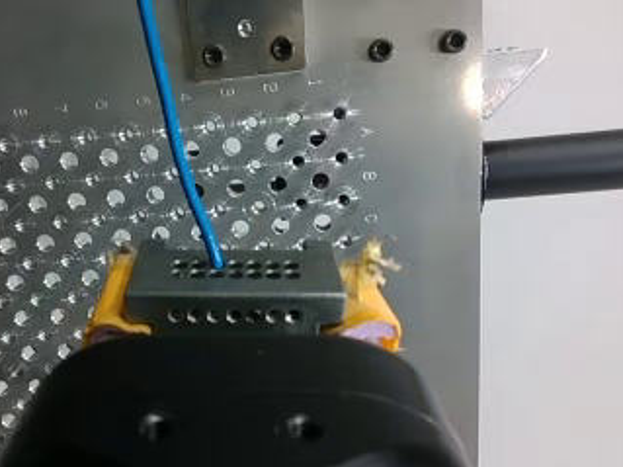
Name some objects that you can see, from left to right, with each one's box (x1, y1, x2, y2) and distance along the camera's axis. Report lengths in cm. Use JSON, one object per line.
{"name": "metal bracket", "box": [125, 240, 346, 336], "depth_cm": 11.4}
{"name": "metal bracket", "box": [184, 0, 307, 82], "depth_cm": 26.0}
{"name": "black bolt", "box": [203, 45, 227, 68], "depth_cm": 26.2}
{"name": "black bolt", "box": [270, 35, 295, 63], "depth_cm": 25.7}
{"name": "black bolt", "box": [367, 39, 395, 63], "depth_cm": 25.8}
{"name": "black bolt", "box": [439, 29, 469, 55], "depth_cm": 25.4}
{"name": "clear plastic piece", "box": [482, 47, 549, 119], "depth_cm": 27.1}

